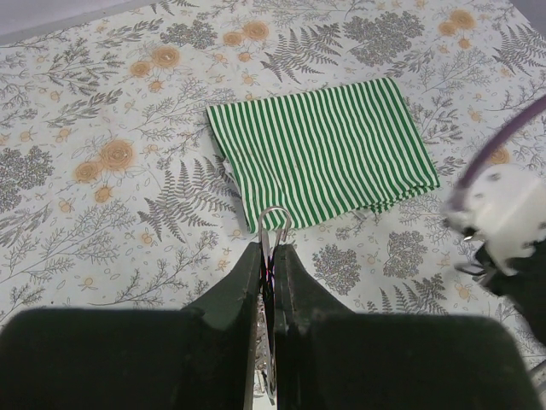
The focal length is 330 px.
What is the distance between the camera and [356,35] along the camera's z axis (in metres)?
0.537

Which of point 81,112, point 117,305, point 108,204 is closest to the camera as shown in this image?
point 117,305

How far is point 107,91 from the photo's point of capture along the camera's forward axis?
45.9 cm

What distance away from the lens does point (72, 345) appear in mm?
31

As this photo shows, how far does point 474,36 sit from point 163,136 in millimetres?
545

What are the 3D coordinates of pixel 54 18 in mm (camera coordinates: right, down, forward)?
(-334, -289, 496)

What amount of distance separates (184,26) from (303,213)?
1.152 feet

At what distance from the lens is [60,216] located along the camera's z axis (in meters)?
0.395

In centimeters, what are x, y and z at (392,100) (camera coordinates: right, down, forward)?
(17.0, -15.7, 47.5)

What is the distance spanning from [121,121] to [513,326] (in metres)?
0.565

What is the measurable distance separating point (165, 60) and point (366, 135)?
12.33 inches

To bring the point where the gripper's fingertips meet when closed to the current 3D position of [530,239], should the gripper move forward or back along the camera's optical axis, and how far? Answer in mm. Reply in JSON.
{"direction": "forward", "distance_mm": 98}

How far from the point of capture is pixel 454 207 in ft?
0.806

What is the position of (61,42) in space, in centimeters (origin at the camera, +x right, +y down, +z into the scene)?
(-31.3, -24.5, 48.0)

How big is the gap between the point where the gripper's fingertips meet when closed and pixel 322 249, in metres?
0.271

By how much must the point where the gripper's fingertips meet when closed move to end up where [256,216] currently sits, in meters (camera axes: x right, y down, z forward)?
(-0.017, -0.011, 0.229)

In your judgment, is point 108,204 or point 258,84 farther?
point 258,84

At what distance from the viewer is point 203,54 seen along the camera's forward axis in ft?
1.627

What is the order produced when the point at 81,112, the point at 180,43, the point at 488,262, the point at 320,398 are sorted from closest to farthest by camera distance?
1. the point at 320,398
2. the point at 488,262
3. the point at 81,112
4. the point at 180,43

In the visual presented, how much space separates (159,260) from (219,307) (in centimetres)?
33.7

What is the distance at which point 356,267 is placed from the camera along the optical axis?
1.337ft

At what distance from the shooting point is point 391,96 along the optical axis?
1.569 ft

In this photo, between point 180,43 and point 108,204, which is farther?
point 180,43

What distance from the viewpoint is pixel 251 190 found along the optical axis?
1.269 ft

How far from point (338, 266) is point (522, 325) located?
238mm

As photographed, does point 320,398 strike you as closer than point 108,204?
Yes

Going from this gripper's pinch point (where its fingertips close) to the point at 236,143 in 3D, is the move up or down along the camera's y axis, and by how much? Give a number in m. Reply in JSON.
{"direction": "up", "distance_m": 0.102}
